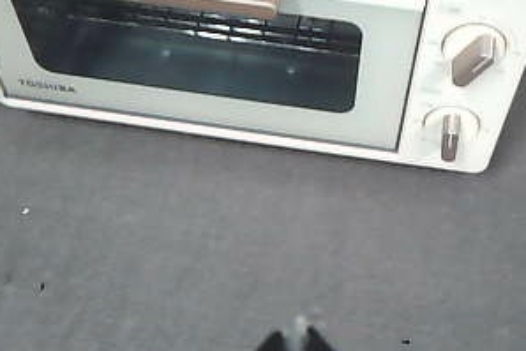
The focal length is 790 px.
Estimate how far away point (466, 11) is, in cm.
44.1
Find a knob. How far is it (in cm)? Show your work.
Location: (472, 46)
Edges: (450, 65), (495, 30)
Apparent span = sqrt((495 - 450)**2 + (65 - 30)**2) = 57 px
True span ~ 3.2 cm
Depth = focal length * true span / apparent span = 790 * 3.2 / 57 = 44.4 cm
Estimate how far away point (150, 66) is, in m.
0.53
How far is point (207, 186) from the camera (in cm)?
58.8
